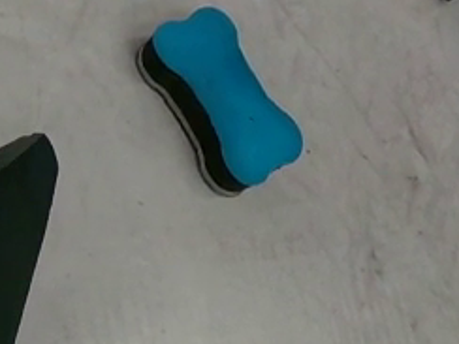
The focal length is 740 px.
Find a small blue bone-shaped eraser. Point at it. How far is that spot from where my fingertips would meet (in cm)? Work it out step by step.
Where the fingertips would meet: at (266, 151), depth ≈ 14.9 cm
Small blue bone-shaped eraser: at (243, 138), depth ≈ 28.1 cm
Ahead = object depth - fingertip depth = 28.1 - 14.9 = 13.2 cm
Right of the fingertips ≈ -1.0 cm
Down from the fingertips ≈ 1.0 cm
Total distance = √(ahead² + right² + down²) = √(13.2² + (-1.0)² + 1.0²) = 13.3 cm
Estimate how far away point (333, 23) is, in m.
0.359
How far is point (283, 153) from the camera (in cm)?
28.7
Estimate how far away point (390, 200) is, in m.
0.332
